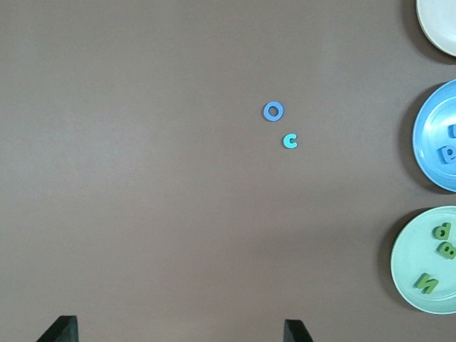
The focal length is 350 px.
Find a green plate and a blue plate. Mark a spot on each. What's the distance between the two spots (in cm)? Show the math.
Green plate: at (454, 285), depth ≈ 64.0 cm
Blue plate: at (451, 121), depth ≈ 60.6 cm
Offset across the image ≈ 29.7 cm
Depth offset = 64.0 - 60.6 = 3.4 cm
Distance = sqrt(offset across the image^2 + depth offset^2) = sqrt(29.7^2 + 3.4^2) = 29.9 cm
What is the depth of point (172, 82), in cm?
60.5
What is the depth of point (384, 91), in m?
0.61
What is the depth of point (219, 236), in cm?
63.7
